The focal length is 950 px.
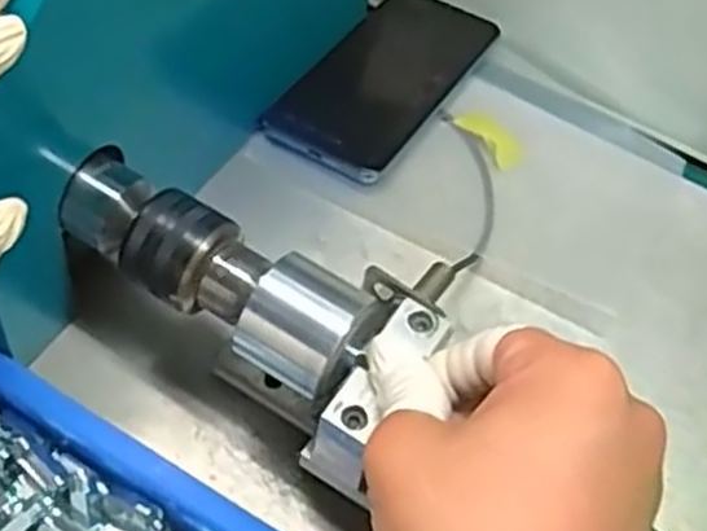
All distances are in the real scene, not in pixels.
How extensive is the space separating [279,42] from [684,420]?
304 millimetres

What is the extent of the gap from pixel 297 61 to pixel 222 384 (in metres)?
0.23

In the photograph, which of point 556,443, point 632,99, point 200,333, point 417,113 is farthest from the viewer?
point 632,99

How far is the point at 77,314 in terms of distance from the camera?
43.0 cm

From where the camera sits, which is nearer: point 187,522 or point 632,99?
point 187,522

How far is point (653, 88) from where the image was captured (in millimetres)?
562

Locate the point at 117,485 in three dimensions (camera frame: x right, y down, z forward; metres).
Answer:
(-0.098, 0.091, 0.393)

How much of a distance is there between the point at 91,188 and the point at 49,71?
0.18 metres

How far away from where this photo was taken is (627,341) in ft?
1.51

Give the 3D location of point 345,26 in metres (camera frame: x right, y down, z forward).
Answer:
(-0.005, -0.144, 0.569)

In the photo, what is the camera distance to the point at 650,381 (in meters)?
0.45

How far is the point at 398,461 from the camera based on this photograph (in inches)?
10.93

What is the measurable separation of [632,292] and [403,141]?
13.6 cm

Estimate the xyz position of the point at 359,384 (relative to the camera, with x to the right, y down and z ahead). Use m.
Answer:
(0.002, 0.042, 0.345)

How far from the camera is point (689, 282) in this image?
481mm

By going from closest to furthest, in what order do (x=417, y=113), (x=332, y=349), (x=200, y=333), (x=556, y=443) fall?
(x=556, y=443) < (x=332, y=349) < (x=200, y=333) < (x=417, y=113)

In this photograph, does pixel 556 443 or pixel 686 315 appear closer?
pixel 556 443

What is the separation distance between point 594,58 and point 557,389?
339mm

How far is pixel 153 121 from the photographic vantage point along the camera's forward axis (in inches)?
22.23

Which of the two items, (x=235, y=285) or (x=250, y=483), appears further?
(x=250, y=483)

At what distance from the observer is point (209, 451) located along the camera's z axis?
0.40 meters

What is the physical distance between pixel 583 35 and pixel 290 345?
1.027 ft

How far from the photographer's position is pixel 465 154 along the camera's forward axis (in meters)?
0.51
